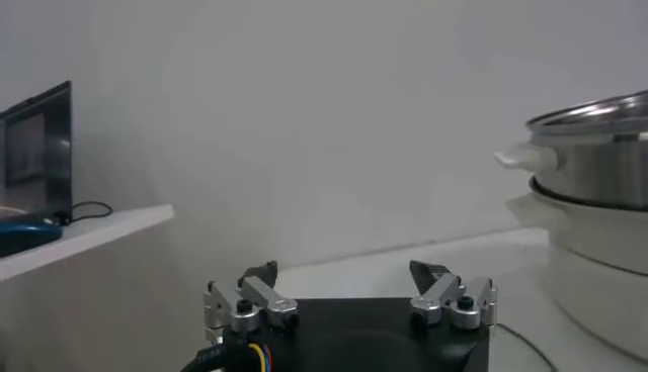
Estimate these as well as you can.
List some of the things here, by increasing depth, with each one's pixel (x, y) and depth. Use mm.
white steamer pot: [614, 238]; 280 mm
blue computer mouse: [14, 238]; 349 mm
white shelf: [80, 237]; 374 mm

